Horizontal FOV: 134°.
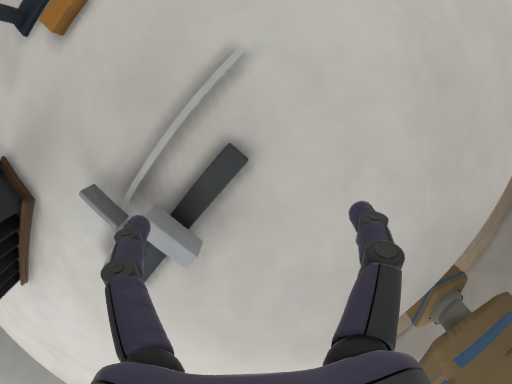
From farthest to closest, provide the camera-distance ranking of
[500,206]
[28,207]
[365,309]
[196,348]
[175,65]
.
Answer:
1. [500,206]
2. [196,348]
3. [28,207]
4. [175,65]
5. [365,309]

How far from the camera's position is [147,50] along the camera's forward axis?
0.175 meters

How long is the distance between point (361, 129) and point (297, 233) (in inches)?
5.37

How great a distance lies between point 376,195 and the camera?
9.15 inches

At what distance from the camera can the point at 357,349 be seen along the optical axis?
43 millimetres

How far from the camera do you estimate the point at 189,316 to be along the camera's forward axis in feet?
0.945

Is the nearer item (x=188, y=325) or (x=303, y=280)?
(x=303, y=280)

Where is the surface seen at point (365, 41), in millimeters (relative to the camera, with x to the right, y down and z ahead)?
(119, -163, 176)

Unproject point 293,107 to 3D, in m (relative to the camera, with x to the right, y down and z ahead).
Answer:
(0.037, -0.083, 0.201)

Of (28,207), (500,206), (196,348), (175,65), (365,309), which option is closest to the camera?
(365,309)

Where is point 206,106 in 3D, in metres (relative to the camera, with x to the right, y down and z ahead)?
(-0.048, -0.083, 0.198)

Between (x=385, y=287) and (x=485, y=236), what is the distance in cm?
263.1

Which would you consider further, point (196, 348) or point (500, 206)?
point (500, 206)

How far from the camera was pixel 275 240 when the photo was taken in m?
0.246

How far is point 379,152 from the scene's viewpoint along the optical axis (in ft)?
0.709

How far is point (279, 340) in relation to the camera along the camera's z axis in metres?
0.313

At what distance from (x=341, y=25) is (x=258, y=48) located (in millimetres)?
96

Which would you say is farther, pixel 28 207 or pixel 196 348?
pixel 196 348

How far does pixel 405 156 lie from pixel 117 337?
0.965ft

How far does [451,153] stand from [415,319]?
59.8 centimetres

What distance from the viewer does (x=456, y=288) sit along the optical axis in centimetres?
43.2

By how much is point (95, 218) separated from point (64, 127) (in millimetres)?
127

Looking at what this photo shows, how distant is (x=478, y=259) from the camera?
1352 millimetres
